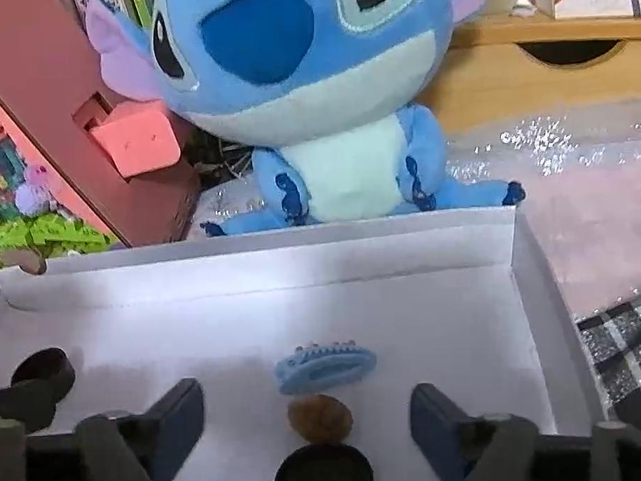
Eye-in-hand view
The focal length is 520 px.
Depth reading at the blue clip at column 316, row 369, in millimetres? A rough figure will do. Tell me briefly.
Depth: 197 millimetres.
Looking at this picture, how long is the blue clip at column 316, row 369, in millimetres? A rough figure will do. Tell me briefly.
Approximately 40 millimetres.
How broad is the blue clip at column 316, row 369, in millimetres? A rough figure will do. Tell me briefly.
Approximately 17 millimetres.
